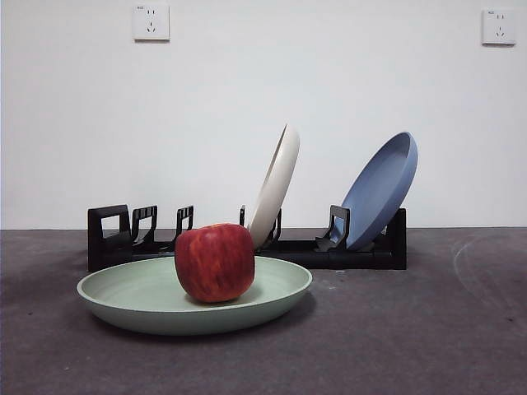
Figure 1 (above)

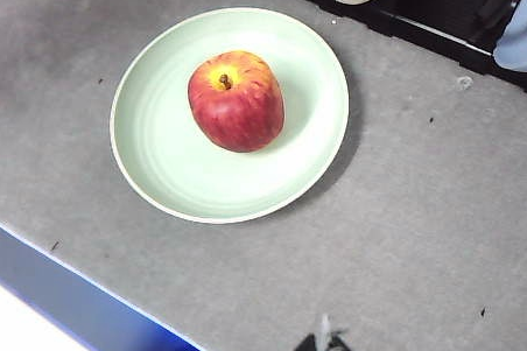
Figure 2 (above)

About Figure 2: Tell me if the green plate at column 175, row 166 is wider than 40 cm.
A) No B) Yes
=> A) No
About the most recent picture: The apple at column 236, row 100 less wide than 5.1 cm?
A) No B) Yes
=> A) No
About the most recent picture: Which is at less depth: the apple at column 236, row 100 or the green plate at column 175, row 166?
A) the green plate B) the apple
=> B) the apple
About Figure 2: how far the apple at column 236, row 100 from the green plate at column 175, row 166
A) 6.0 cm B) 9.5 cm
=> B) 9.5 cm
